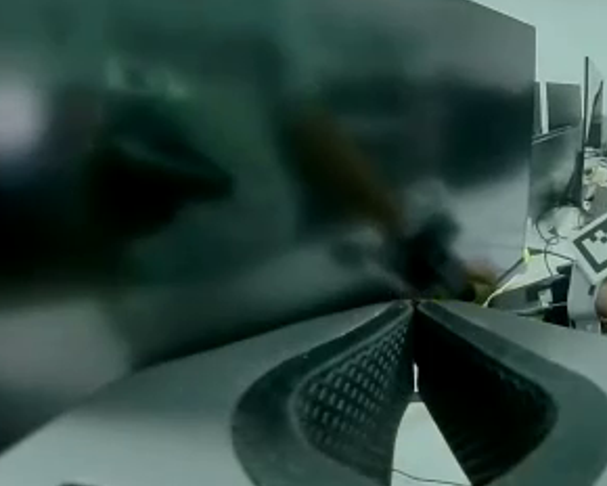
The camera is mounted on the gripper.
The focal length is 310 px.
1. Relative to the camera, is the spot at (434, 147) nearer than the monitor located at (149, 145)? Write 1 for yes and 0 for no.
0
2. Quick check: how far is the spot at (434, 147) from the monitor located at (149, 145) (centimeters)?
The distance is about 21.6 cm.
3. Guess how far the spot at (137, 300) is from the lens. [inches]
Looks like 7.2 in.
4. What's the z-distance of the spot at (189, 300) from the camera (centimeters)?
It's 19.6 cm away.
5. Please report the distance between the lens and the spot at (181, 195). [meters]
0.173 m, roughly.
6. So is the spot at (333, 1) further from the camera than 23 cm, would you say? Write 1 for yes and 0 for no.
0
